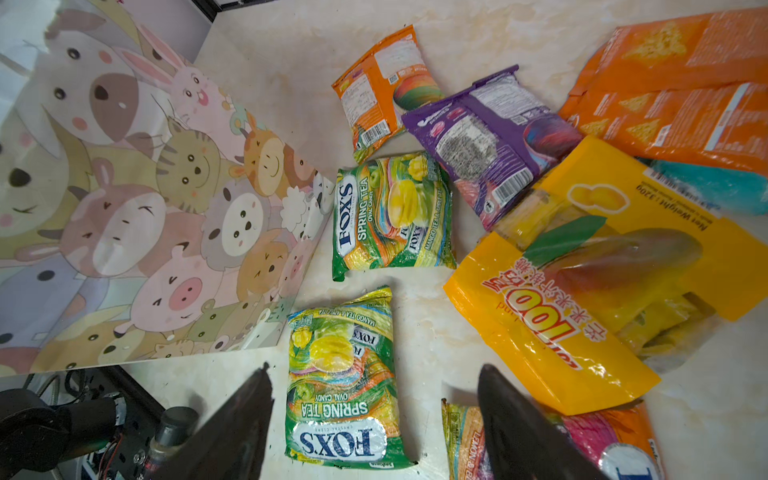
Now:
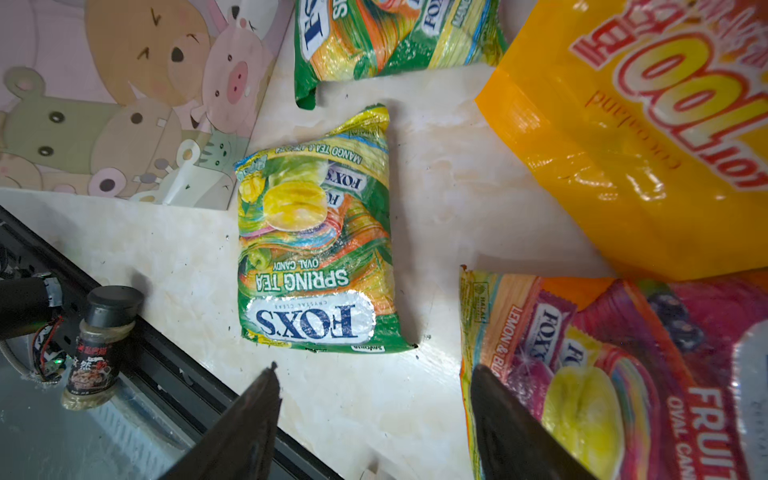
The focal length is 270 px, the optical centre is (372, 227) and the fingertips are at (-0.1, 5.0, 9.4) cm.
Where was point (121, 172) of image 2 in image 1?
[228, 336]
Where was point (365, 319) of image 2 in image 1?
[379, 441]
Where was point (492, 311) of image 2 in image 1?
[462, 435]
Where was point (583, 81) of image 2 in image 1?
[492, 297]
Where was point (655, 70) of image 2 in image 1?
[520, 299]
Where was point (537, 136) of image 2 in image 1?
[478, 316]
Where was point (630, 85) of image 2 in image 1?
[512, 305]
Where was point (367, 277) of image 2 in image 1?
[380, 408]
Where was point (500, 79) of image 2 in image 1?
[454, 283]
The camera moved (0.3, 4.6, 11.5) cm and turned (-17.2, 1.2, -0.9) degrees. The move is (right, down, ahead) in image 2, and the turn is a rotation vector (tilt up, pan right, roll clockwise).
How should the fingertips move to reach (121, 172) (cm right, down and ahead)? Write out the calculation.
In image 1: (228, 336)
Lens distortion: small
Corrected for the turn = (228, 336) rotated by (17.2, -1.2, 0.9) degrees = (230, 248)
Shift in x = 230 − 121 = 109 px
Pixels from centre = 230 − 372 = -142 px
Depth = (focal length × move right − pixels from centre × move ahead) ÷ shift = (270 × 0.3 − (-142) × 11.5) ÷ 109 = (81 − (-1633)) ÷ 109 = 1714 ÷ 109 = 15.7 cm
Right of the camera ≈ -14.6 cm
Down from the camera ≈ -3.0 cm
Offset = (right, down, depth) − fingertips = (-14.6, -3.0, 15.7) − (-0.1, 5.0, 9.4) = (-14.5, -8.0, 6.3) cm
Would closing now pinch that exact spot? no
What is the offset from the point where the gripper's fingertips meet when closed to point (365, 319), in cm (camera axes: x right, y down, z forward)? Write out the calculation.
In image 1: (379, 441)
Lens distortion: small, but non-square pixels can throw off triangulation
Depth ≈ 16.7 cm
Right of the camera ≈ -0.4 cm
Down from the camera ≈ 5.3 cm
Offset = (right, down, depth) − fingertips = (-0.4, 5.3, 16.7) − (-0.1, 5.0, 9.4) = (-0.3, 0.3, 7.3) cm
Would closing now pinch that exact spot? no
